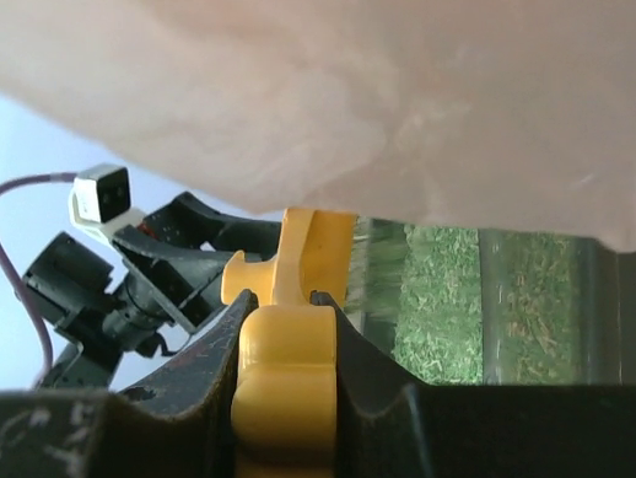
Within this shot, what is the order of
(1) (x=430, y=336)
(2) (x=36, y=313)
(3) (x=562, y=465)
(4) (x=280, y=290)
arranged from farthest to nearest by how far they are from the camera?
(2) (x=36, y=313) > (1) (x=430, y=336) > (4) (x=280, y=290) > (3) (x=562, y=465)

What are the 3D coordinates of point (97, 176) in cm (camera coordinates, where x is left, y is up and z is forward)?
(17.6, 5.0, 37.6)

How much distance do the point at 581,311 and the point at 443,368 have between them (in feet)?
0.551

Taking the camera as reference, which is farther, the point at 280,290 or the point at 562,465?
the point at 280,290

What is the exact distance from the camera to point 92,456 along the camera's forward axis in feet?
0.102

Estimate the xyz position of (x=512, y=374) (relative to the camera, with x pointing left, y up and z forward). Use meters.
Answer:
(-0.069, -0.048, 0.172)

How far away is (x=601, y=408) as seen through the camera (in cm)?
3.5

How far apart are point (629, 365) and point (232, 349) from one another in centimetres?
14.0

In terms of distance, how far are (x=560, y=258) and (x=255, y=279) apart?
11.0 centimetres

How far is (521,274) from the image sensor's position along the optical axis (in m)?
0.179

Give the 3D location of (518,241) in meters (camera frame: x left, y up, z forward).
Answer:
(-0.075, -0.001, 0.181)

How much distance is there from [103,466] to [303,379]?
0.054 metres

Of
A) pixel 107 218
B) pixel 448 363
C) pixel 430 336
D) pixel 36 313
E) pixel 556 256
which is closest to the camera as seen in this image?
pixel 556 256

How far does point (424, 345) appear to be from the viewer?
1.178ft

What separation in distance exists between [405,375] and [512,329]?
0.357ft

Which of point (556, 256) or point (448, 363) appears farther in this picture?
point (448, 363)

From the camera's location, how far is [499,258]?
7.20 inches

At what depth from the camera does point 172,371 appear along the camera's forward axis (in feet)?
0.274

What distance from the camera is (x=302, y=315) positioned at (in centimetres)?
9.7

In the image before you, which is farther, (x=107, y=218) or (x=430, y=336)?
(x=107, y=218)

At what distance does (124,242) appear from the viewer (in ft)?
1.184

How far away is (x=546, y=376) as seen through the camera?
0.553ft

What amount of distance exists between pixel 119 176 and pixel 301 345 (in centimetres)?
35.5
